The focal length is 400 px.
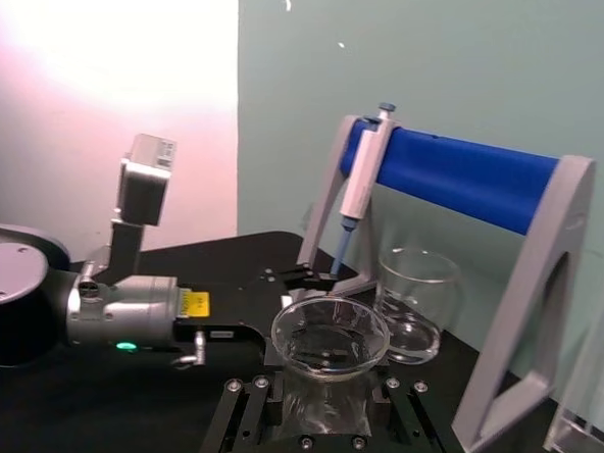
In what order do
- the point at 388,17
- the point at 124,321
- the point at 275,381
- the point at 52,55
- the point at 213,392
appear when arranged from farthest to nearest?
the point at 52,55 → the point at 388,17 → the point at 213,392 → the point at 124,321 → the point at 275,381

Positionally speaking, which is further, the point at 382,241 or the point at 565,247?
the point at 382,241

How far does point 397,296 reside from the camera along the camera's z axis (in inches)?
18.04

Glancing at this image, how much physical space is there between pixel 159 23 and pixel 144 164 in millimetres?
807

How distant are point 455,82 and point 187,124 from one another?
68.2cm

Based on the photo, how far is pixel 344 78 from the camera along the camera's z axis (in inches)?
26.51

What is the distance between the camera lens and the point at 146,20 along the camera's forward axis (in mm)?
862

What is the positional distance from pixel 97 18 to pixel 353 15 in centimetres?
54.1

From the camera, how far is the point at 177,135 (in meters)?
0.981

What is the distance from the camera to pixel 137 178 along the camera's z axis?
0.719ft

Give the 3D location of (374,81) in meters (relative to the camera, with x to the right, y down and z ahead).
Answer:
(0.112, -0.224, 0.614)

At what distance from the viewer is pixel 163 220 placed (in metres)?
1.037

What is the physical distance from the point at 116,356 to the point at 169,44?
2.358 ft

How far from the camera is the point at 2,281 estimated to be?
27.4 cm

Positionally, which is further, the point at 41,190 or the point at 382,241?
the point at 41,190

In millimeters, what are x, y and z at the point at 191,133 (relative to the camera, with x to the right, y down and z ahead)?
(-274, -232, 996)

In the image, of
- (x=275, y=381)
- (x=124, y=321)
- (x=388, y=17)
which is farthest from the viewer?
(x=388, y=17)

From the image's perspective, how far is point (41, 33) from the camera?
78.0 centimetres

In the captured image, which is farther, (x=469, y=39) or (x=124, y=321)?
(x=469, y=39)

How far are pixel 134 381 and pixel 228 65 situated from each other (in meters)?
0.790

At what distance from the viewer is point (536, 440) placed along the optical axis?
1.271 feet

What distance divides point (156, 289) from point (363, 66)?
483mm

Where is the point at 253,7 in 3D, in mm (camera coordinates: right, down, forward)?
(-108, -490, 892)
